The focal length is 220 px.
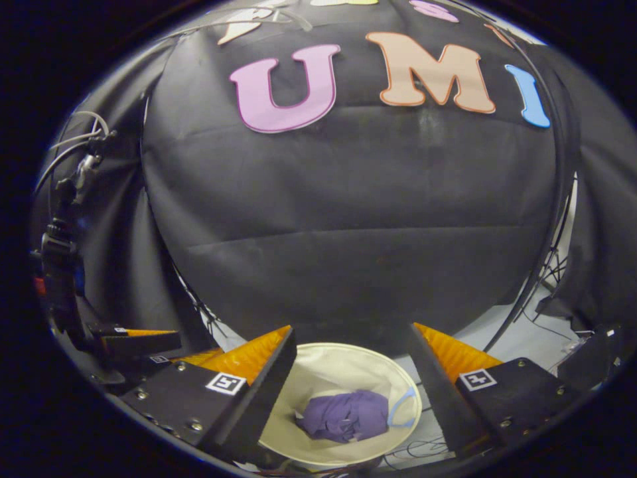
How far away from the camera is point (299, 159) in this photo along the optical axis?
459mm

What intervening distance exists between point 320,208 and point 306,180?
8.4cm

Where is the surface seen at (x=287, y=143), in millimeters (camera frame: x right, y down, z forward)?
(-79, -254, 449)

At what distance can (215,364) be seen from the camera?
3.26 inches

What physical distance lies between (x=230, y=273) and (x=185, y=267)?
159mm

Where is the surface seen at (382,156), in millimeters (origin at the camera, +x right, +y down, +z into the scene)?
(140, -216, 433)

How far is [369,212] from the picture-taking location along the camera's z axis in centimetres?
48.3

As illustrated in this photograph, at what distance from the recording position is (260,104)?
0.418 metres

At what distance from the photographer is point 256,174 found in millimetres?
480

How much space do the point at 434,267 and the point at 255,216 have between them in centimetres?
50.6

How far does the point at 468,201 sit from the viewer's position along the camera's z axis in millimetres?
434

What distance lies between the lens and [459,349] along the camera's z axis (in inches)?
3.26

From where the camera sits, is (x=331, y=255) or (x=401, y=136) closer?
(x=401, y=136)

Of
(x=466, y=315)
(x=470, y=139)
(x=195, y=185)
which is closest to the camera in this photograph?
(x=470, y=139)

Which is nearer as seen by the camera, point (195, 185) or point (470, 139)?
point (470, 139)

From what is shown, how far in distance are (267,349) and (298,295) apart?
1.596 feet

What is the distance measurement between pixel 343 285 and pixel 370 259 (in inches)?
4.49

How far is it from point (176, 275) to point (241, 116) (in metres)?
0.550

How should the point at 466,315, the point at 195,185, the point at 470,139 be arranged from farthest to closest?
1. the point at 466,315
2. the point at 195,185
3. the point at 470,139

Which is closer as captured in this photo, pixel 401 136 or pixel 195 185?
pixel 401 136

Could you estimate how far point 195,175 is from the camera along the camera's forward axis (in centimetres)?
47.3

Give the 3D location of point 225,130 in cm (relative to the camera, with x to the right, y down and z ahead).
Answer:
(-25.2, -31.4, 44.3)

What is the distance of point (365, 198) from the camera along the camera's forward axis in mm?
473
